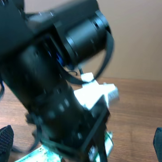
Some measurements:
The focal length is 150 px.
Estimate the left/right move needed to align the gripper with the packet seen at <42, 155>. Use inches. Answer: Should be 3 in left.
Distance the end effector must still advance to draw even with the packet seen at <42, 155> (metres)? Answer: Roughly 0.11 m.
